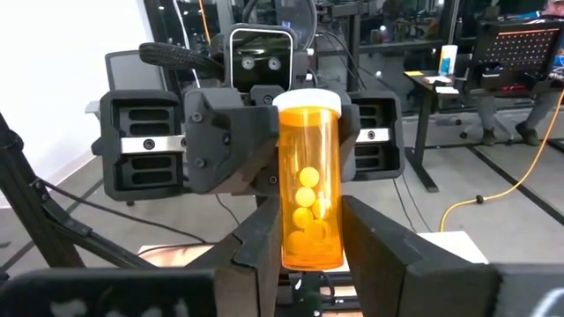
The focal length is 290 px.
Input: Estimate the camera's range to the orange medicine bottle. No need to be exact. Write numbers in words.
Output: Four inches
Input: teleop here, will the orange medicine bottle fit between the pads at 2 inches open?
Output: Yes
